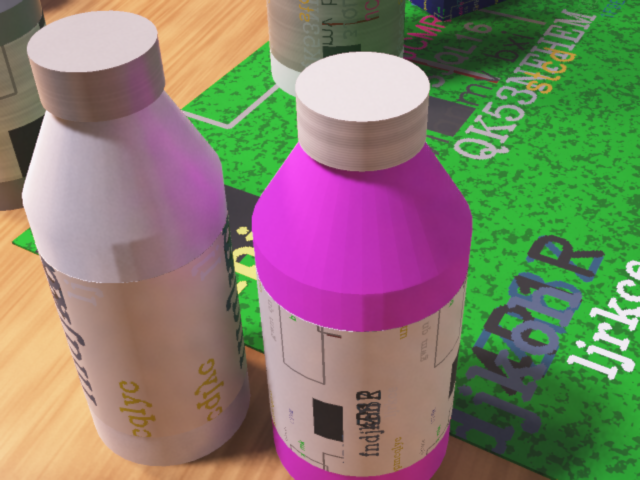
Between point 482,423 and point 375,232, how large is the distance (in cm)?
10.8

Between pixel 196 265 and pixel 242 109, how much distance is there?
0.686ft

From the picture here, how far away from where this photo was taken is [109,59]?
0.19 m

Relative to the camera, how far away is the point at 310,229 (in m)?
0.20

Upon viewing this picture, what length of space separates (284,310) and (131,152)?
5.3 centimetres

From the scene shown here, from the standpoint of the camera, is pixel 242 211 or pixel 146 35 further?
pixel 242 211

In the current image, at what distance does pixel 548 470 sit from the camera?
0.855ft

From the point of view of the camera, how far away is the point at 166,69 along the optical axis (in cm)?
45.5

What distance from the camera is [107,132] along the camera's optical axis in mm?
201

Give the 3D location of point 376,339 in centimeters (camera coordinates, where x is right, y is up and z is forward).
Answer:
(1.4, -2.4, 20.6)

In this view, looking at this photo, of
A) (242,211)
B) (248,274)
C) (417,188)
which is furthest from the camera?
(242,211)

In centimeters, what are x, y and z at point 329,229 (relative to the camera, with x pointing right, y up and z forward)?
(0.2, 0.2, 19.5)

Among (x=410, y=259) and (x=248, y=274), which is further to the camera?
(x=248, y=274)

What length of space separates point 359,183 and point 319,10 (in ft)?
0.72

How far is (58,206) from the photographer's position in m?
0.21

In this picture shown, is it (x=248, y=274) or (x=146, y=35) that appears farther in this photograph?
(x=248, y=274)

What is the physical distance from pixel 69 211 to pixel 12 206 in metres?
0.17

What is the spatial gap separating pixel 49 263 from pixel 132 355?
0.111 feet

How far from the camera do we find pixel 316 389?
0.731 feet

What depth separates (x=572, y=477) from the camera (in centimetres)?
25.8

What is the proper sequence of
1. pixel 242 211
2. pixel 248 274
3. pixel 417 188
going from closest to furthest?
pixel 417 188, pixel 248 274, pixel 242 211

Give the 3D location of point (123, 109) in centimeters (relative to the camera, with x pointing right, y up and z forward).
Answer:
(-4.5, 3.0, 19.8)

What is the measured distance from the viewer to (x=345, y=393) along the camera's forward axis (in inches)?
8.66
